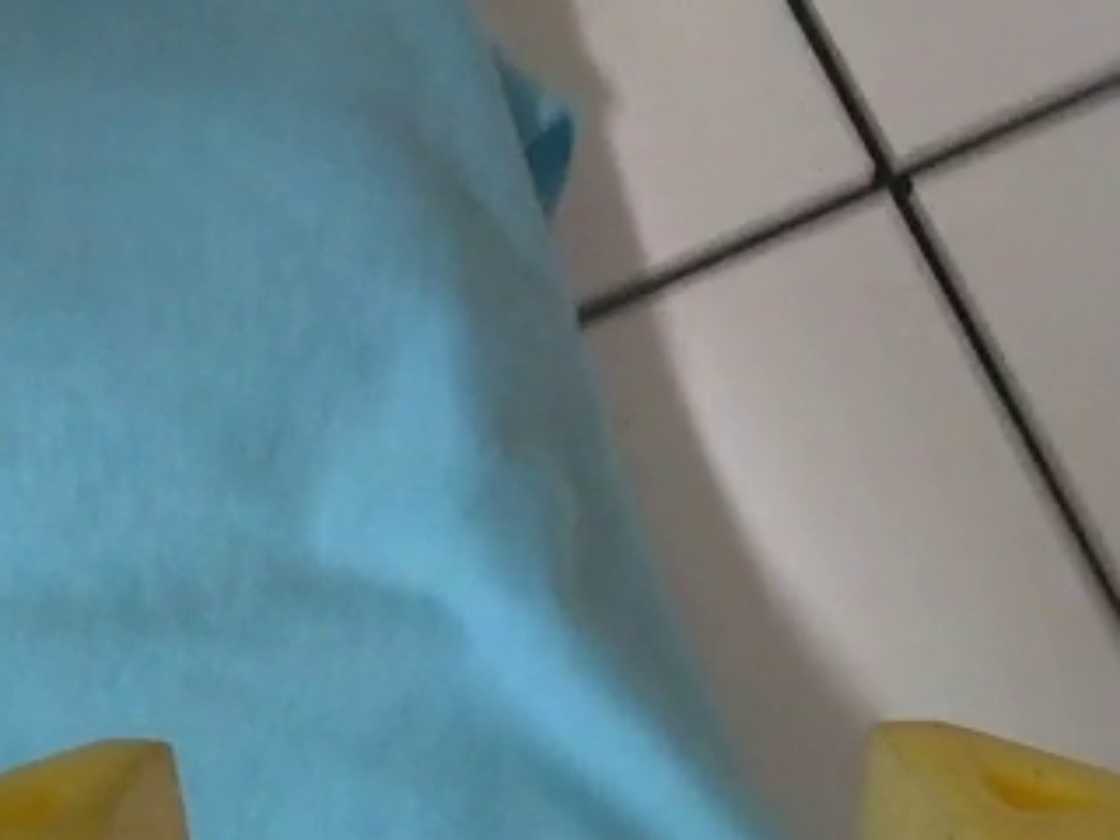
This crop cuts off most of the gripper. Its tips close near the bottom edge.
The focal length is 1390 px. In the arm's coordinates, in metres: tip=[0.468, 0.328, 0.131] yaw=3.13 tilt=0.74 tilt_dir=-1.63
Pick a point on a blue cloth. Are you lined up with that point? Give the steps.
Blue cloth: pixel (8, 341)
Going straight down, the gripper lands at: (483, 744)
Error right in the image ≈ -0.068 m
Error up in the image ≈ 0.056 m
Image right, in the arm's axes = (cos(yaw), sin(yaw)) = (cos(3.13), sin(3.13)) = (-1.000, 0.012)
Image up, in the arm's axes = (-sin(yaw), cos(yaw)) = (-0.012, -1.000)
Move = error right × image right + error up × image up = -0.068 × (-1.000, 0.012) + 0.056 × (-0.012, -1.000) = (0.067, -0.057) m
Target = tip + move = (0.468, 0.328) + (0.067, -0.057) = (0.535, 0.271) m
Distance to move = √(0.067² + (-0.057)²) = 0.088 m
Lined up (within 0.02 m)? 0.088 ≥ 0.02, so no
